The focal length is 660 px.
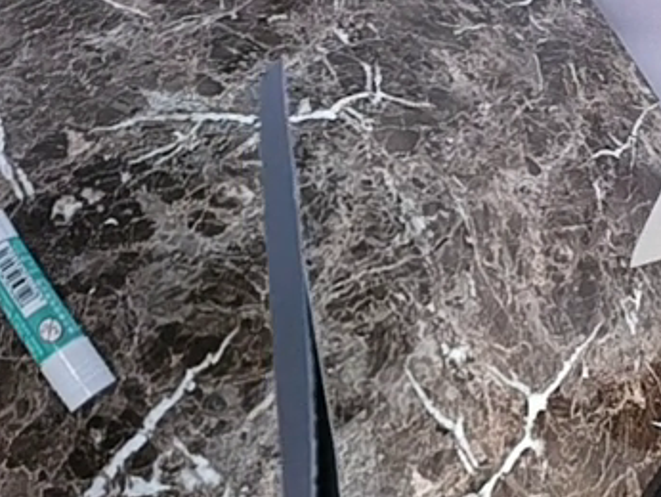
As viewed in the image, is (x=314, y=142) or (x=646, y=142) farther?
(x=646, y=142)

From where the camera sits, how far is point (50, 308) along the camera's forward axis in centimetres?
24.7

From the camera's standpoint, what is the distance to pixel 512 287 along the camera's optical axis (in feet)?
1.351

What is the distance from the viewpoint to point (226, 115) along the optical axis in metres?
0.351

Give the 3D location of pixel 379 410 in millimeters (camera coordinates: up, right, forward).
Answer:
(-82, 25, 329)

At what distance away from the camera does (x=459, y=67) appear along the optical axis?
18.59 inches

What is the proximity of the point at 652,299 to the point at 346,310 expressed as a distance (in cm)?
29.7

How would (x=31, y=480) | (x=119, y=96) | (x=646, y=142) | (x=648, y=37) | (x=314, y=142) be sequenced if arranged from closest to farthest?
(x=31, y=480)
(x=119, y=96)
(x=314, y=142)
(x=646, y=142)
(x=648, y=37)

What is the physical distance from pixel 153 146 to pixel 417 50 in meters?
0.221

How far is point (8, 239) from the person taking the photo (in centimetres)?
24.8

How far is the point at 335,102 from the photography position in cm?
39.6

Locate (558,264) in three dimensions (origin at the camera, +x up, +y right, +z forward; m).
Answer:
(-0.010, 0.160, 0.443)

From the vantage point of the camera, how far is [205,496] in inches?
10.61

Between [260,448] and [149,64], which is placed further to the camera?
[149,64]

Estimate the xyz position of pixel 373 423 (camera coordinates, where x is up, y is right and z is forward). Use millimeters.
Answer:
(-88, 22, 324)

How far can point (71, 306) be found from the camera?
27.2 centimetres

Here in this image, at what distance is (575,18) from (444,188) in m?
0.333

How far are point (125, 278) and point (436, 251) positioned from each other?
0.186 metres

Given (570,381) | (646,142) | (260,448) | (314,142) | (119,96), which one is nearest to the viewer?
(260,448)

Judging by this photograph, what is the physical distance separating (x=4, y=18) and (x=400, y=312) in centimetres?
26.9

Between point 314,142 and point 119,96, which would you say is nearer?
point 119,96

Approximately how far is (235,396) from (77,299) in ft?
0.279

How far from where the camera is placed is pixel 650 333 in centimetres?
47.5
